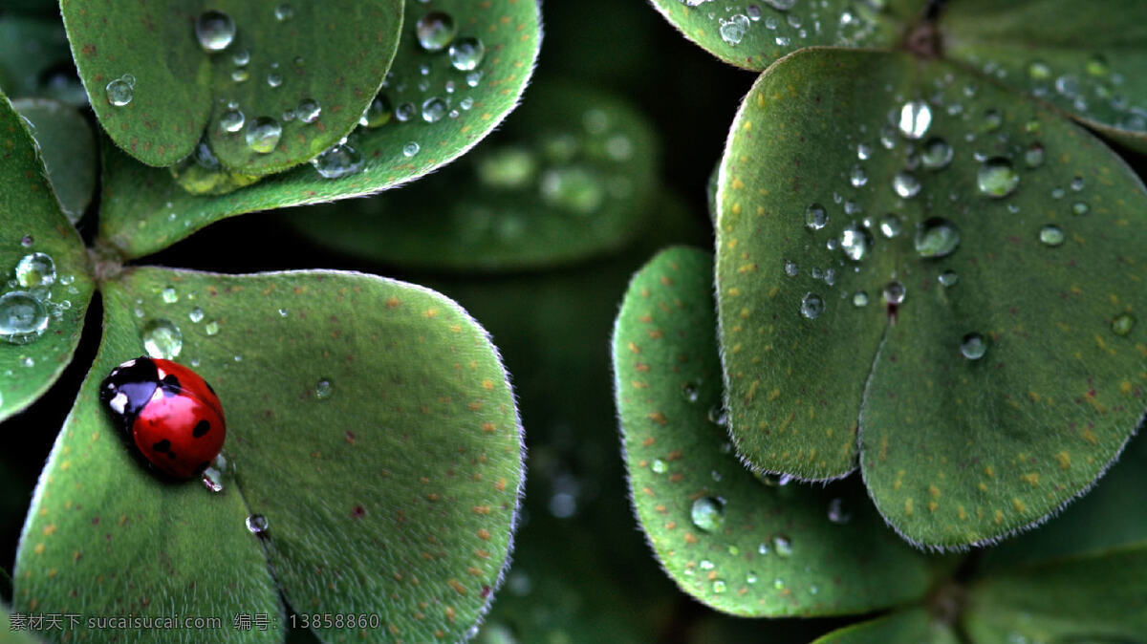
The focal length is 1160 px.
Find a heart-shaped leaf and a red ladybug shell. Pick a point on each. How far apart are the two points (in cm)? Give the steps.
Heart-shaped leaf: pixel (302, 454), depth ≈ 5.7 cm
Red ladybug shell: pixel (166, 414), depth ≈ 5.2 cm
Gap across the image ≈ 0.5 cm
Depth gap = 5.7 - 5.2 = 0.5 cm
Distance = √(gap across the image² + depth gap²) = √(0.5² + 0.5²) = 0.7 cm
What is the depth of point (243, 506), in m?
0.057
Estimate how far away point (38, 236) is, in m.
0.056
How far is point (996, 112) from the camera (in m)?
0.065
